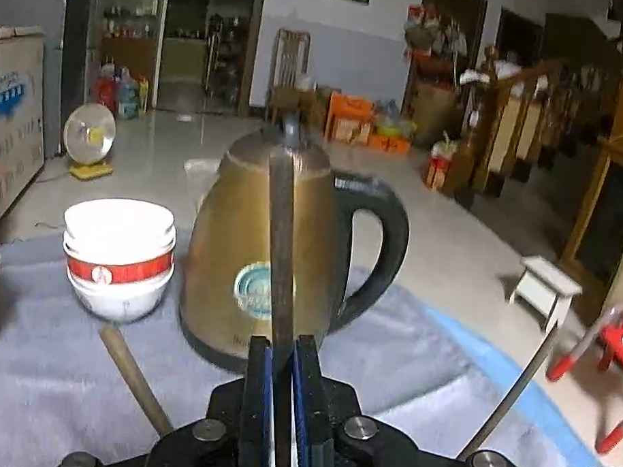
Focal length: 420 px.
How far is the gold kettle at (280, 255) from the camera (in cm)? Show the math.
True span ~ 21.6 cm
Opposite edges: (207, 358), (341, 172)
Span in the image = sqrt((341 - 207)**2 + (358 - 172)**2) = 229 px
Distance from the camera = focal length * true span / span in the image = 420 * 21.6 / 229 = 39.6 cm
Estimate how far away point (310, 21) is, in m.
4.08
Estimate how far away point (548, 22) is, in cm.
420.0
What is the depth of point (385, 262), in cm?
41.3
